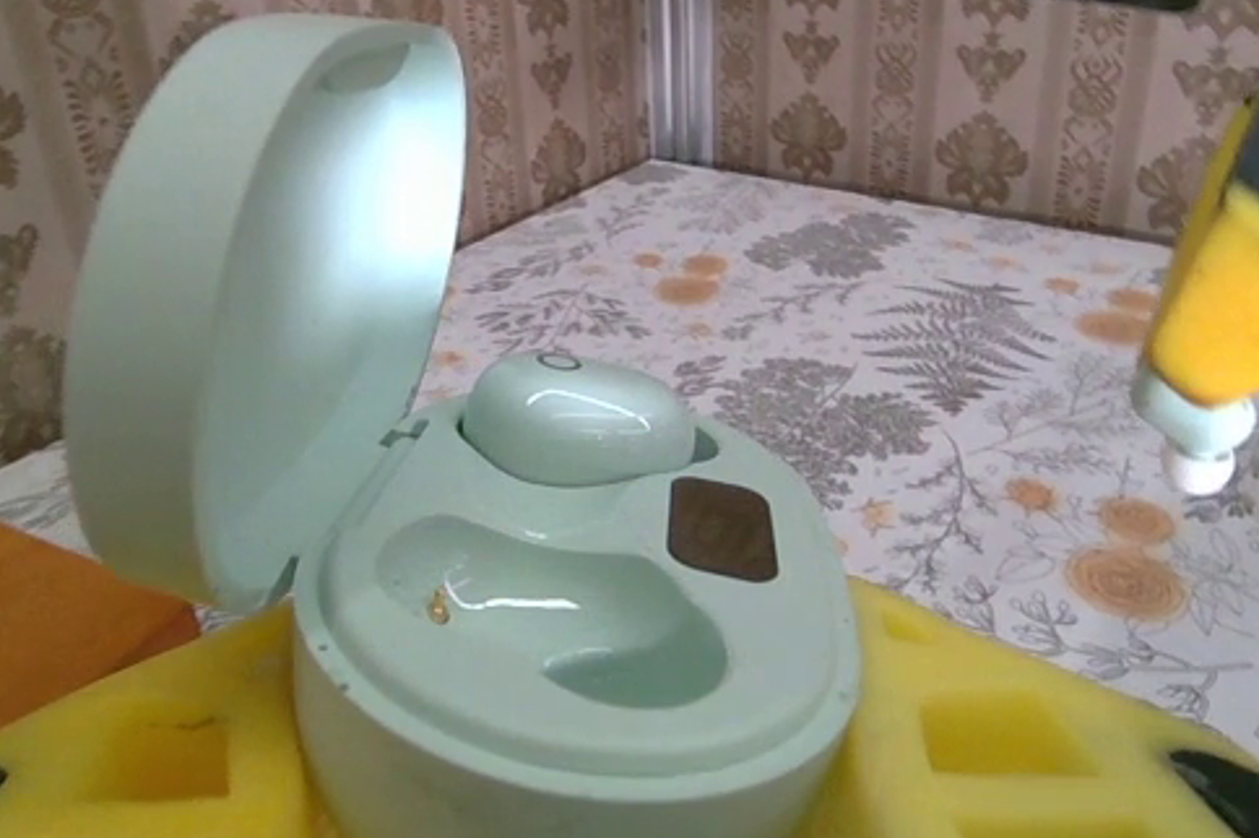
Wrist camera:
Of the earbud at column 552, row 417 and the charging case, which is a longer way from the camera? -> My answer is the earbud.
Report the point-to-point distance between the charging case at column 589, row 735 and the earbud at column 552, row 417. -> It's about 34 millimetres.
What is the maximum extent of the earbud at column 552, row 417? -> It's 21 millimetres long.
